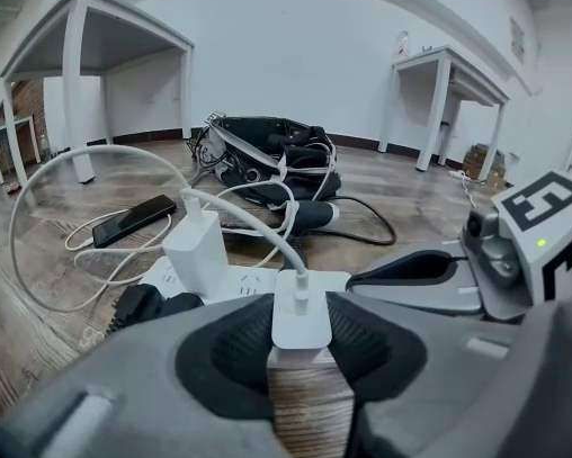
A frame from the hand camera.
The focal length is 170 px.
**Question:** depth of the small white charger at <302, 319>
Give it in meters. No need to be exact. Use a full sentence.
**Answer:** The camera sees the small white charger at <302, 319> at a depth of 0.09m.

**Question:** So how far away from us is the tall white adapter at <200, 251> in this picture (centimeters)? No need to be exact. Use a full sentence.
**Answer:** Measured from the camera, the tall white adapter at <200, 251> is 12cm away.

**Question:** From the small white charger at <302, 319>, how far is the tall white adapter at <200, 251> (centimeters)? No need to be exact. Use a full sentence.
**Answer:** The small white charger at <302, 319> and the tall white adapter at <200, 251> are 8cm apart.

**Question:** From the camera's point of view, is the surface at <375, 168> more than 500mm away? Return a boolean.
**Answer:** True

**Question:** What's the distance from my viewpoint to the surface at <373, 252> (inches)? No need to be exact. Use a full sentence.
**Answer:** Relative to the camera, the surface at <373, 252> sits at a depth of 10in.

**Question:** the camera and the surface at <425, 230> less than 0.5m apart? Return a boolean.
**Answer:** True

